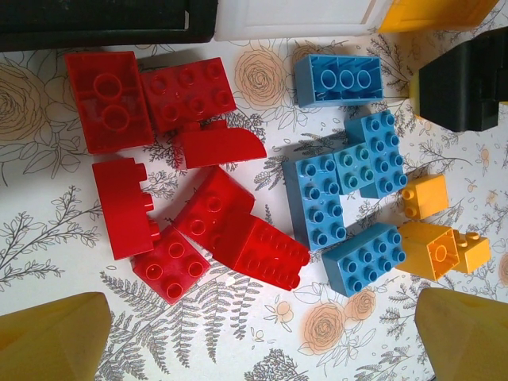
Assuming they are the same real size, which would fill less of this camera's frame, the red lego at (105, 78) or the small blue brick at (367, 255)? The small blue brick.
Which direction, left or right, would you tug the small blue brick at (367, 255) to get it nearer the middle of the image? Left.
Under the rule 'ignore the small blue brick at (367, 255) unless it is the nearer of it and the red lego at (105, 78) to the lens', is the small blue brick at (367, 255) ignored? Yes.
To get the small blue brick at (367, 255) out of the picture by the longest sideways route, do I slide it left or right? Left.
